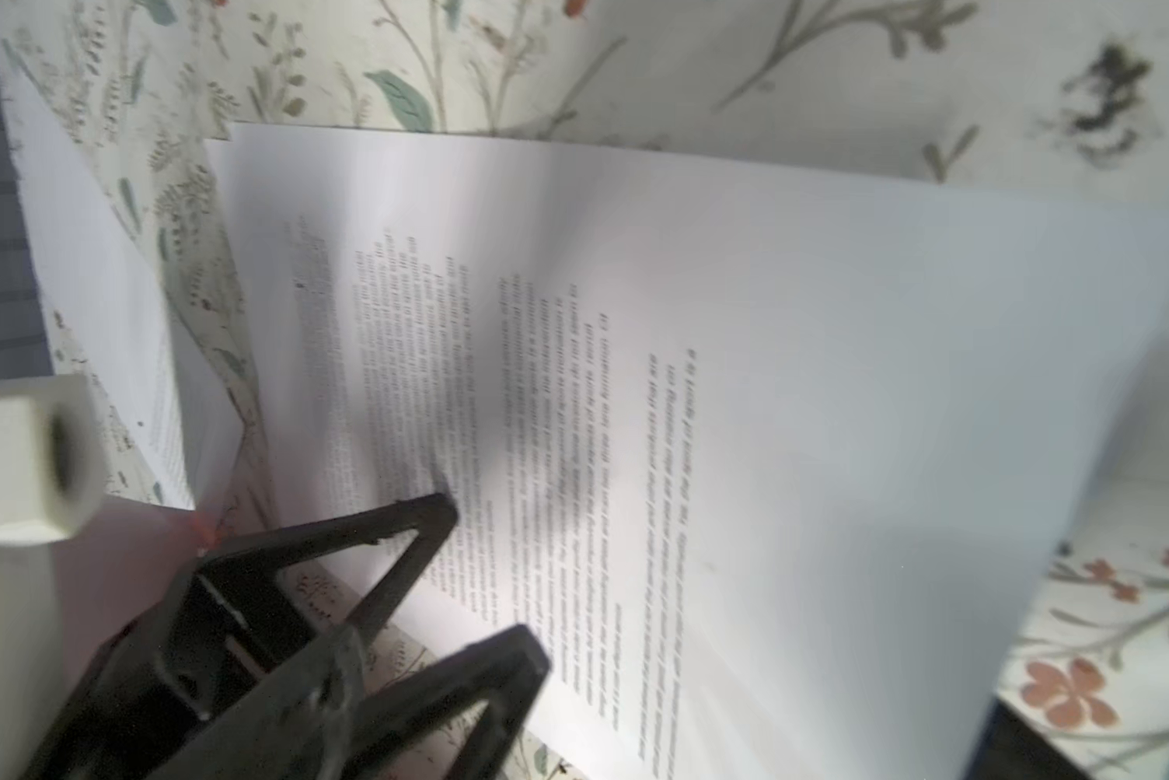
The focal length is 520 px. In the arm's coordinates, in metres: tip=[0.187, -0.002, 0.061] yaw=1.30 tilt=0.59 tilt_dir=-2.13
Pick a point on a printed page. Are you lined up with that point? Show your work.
Printed page: pixel (751, 393)
Where the gripper would land: (733, 499)
Gap right in the image ≈ 0.003 m
Gap up in the image ≈ 0.030 m
Image right, in the arm's axes = (cos(yaw), sin(yaw)) = (cos(1.30), sin(1.30)) = (0.267, 0.964)
Image up, in the arm's axes = (-sin(yaw), cos(yaw)) = (-0.964, 0.267)
Move = gap right * image right + gap up * image up = 0.003 * (0.267, 0.964) + 0.030 * (-0.964, 0.267) = (-0.028, 0.011) m
Target = tip + move = (0.187, -0.002) + (-0.028, 0.011) = (0.159, 0.009) m
Distance to move = sqrt((-0.028)^2 + 0.011^2) = 0.030 m
Lined up (within 0.02 m)? 0.030 >= 0.02, so no
